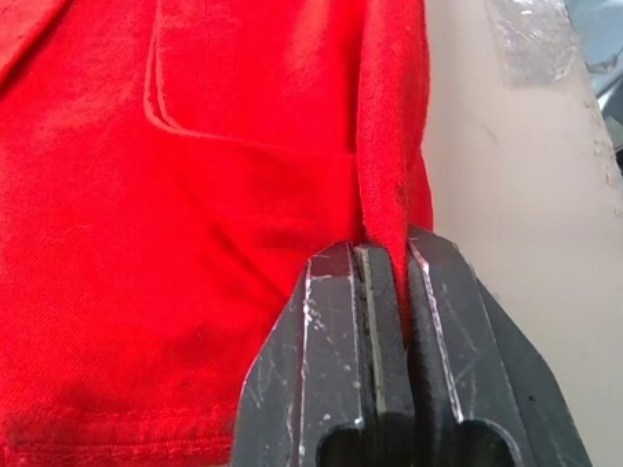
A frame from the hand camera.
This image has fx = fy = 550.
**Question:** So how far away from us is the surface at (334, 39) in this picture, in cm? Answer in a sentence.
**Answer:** The camera is 11.8 centimetres from the surface at (334, 39).

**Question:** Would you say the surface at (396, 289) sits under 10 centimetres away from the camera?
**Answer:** yes

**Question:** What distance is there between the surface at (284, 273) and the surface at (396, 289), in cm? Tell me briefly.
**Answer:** Around 2.8 centimetres.

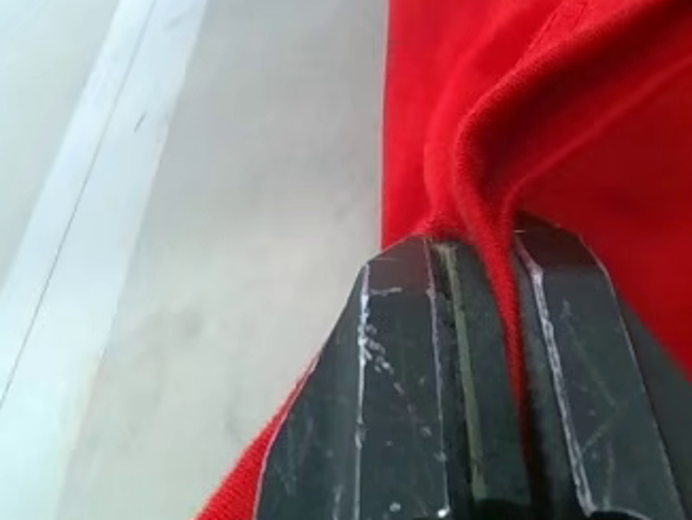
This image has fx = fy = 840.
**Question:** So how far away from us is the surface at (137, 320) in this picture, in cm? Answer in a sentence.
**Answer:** The camera is 21.3 centimetres from the surface at (137, 320).

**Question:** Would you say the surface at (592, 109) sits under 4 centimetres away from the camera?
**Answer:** no

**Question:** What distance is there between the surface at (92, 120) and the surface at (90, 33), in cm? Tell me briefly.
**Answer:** Around 7.0 centimetres.

